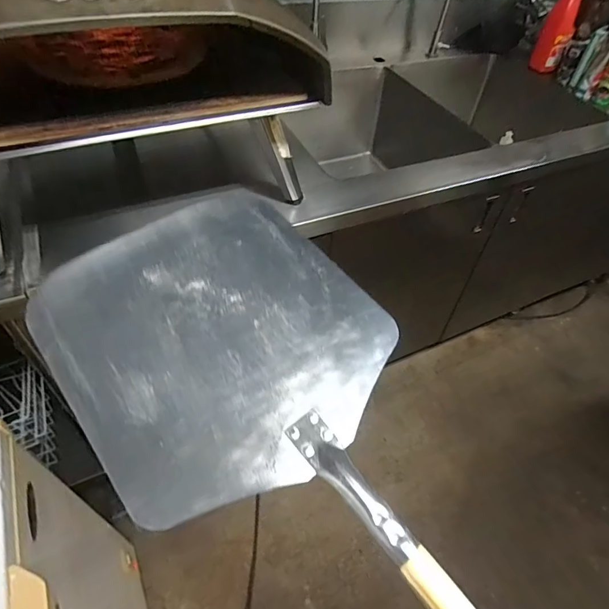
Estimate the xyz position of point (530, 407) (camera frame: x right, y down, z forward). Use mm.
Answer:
(815, 370, 1439)

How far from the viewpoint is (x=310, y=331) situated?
448mm

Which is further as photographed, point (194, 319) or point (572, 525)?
point (572, 525)

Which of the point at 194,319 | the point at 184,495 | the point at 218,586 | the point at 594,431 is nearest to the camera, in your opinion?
the point at 184,495

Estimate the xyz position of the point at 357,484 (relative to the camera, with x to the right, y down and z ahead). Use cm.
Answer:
(4.6, 15.5, 35.5)

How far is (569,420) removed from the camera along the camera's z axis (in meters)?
1.425

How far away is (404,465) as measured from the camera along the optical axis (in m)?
1.338

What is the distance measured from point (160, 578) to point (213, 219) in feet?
3.480

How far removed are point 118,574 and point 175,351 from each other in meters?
0.751

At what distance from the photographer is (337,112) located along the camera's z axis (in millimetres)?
1321

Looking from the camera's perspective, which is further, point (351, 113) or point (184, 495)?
point (351, 113)

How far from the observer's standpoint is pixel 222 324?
0.447 m

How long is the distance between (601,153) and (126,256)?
4.731ft

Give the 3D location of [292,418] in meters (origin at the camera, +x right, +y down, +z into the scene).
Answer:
(-0.011, 0.107, 0.390)

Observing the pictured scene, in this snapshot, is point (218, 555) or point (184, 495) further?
point (218, 555)

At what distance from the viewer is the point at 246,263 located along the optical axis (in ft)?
1.630

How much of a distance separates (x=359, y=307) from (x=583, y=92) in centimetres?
127.9

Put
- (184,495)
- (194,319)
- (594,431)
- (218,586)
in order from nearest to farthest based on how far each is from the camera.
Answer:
(184,495)
(194,319)
(218,586)
(594,431)

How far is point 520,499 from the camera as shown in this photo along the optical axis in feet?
4.103

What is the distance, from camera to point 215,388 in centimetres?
40.9

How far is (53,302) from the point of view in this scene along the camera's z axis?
0.451m

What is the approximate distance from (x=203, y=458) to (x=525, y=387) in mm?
1631

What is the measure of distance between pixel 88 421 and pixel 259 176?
31.86 inches
